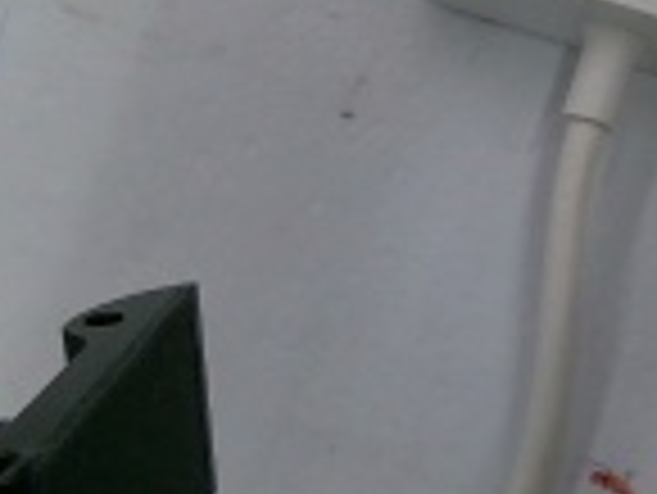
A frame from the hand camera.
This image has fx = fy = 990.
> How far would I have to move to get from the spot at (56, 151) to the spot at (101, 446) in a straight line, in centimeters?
14.2
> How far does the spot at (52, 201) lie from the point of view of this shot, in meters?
0.216
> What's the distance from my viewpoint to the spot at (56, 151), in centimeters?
21.7
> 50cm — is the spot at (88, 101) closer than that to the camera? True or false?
true
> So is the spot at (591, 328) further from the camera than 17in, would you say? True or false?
false
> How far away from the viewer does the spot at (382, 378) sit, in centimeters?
19.9
